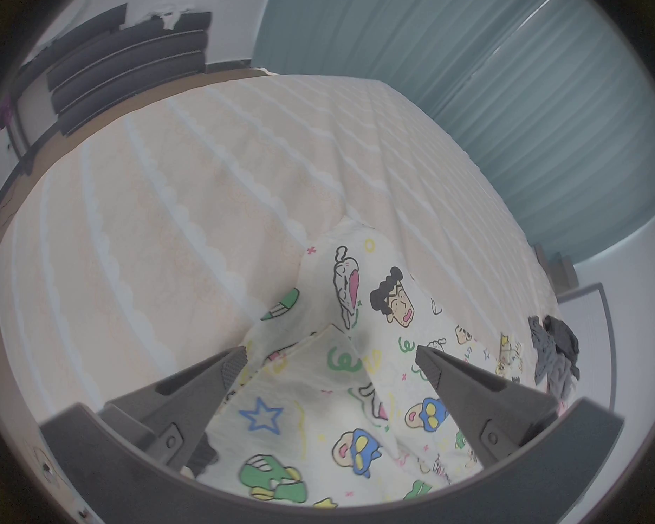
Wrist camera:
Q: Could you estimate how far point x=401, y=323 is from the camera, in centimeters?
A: 16.7 centimeters
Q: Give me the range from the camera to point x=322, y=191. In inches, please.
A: 7.9 inches
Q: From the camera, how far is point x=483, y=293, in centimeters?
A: 27.5 centimeters
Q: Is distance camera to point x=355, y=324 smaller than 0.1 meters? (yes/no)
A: No
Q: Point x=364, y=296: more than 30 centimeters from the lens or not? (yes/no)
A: No
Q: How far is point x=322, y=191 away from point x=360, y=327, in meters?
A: 0.149 meters
